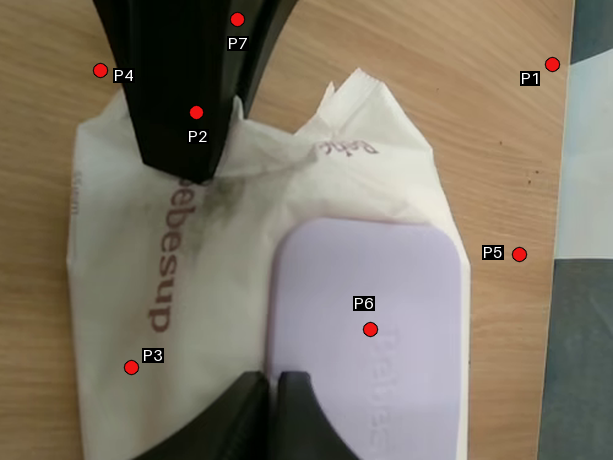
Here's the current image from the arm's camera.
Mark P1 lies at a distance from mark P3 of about 325 mm.
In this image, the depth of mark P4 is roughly 164 mm.
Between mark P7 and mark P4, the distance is 78 mm.
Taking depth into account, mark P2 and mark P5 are 241 mm apart.
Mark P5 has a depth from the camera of 293 mm.
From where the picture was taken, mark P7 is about 107 mm away.
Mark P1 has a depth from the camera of 321 mm.
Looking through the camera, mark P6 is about 120 mm away.
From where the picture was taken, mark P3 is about 129 mm away.
